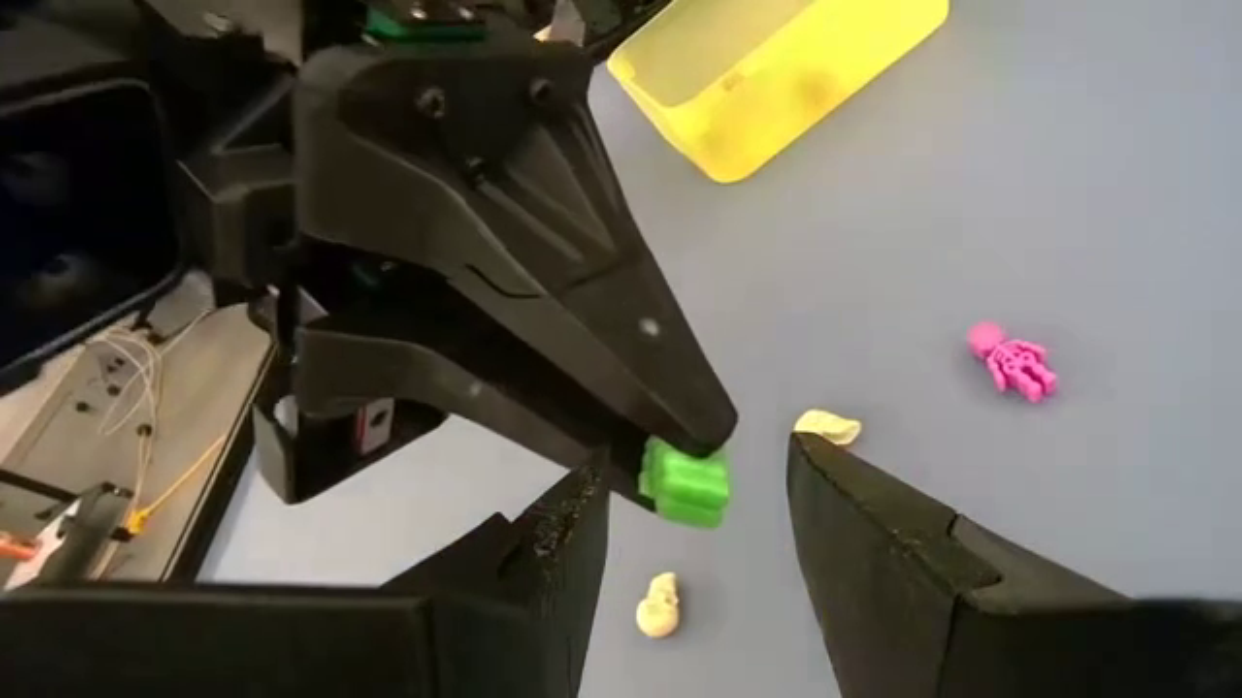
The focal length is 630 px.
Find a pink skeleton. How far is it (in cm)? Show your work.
Location: (1015, 357)
Endpoints: (999, 388), (1021, 342)
Apparent size = √((1021 - 999)² + (388 - 342)²) = 51 px
Actual size ≈ 1.9 cm
Distance from the camera = focal length · actual size / apparent size = 630 · 1.9 / 51 = 23.5 cm
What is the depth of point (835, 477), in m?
0.085
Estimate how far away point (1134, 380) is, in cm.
21.0
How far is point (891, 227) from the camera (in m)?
0.299
